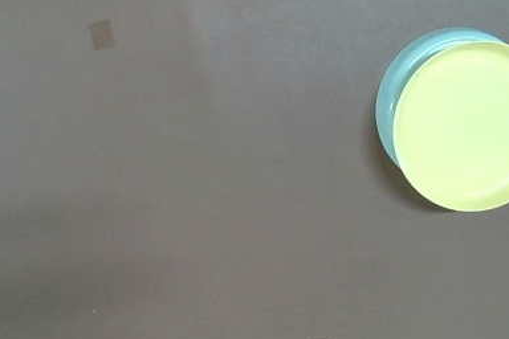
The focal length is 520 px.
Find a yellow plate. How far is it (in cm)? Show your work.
Position in the image: (477, 109)
Opposite edges: (477, 43), (477, 209)
Size in the image = 209 − 43 = 166 px
Physical size ≈ 18.3 cm
Depth = focal length × physical size / size in the image = 520 × 18.3 / 166 = 57.3 cm
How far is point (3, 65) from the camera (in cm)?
56.7
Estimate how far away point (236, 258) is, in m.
0.597
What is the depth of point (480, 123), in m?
0.566
